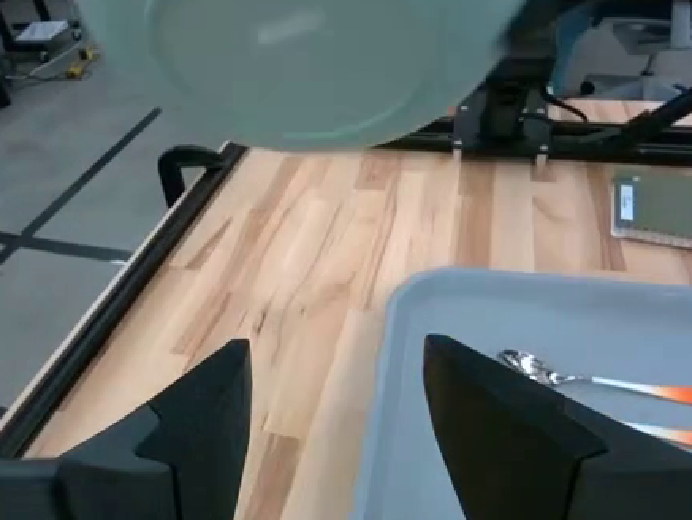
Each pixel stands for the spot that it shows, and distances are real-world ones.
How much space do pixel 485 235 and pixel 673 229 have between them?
196 millimetres

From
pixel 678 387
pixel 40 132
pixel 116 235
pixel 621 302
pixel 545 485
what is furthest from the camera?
pixel 40 132

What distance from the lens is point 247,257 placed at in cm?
58.9

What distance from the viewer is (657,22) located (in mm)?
2188

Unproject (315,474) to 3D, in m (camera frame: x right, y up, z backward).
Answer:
(-0.024, -0.165, -0.391)

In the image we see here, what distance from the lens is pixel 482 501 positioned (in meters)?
0.083

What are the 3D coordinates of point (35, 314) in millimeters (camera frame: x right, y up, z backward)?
(-1152, -202, -1777)

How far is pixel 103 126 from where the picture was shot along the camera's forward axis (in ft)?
9.850

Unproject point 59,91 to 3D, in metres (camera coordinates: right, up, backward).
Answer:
(-2.050, 1.210, -3.467)

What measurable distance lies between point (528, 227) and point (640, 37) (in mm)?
2091

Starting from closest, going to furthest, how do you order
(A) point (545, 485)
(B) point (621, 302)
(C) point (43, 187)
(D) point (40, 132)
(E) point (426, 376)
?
(A) point (545, 485) < (E) point (426, 376) < (B) point (621, 302) < (C) point (43, 187) < (D) point (40, 132)

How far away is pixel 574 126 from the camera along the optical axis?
74.7 cm

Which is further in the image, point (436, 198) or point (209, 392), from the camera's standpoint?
point (436, 198)

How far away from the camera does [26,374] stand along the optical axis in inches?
61.60

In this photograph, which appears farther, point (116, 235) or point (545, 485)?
point (116, 235)

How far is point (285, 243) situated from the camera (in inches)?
23.92

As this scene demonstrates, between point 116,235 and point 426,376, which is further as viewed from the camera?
point 116,235

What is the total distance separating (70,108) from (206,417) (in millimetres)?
3799

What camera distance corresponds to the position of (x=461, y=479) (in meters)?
0.090

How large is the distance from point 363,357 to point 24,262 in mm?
2068

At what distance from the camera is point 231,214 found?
65.4cm

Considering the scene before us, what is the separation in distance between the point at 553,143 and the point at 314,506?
1.872 ft

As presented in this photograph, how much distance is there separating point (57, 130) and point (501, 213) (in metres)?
3.154
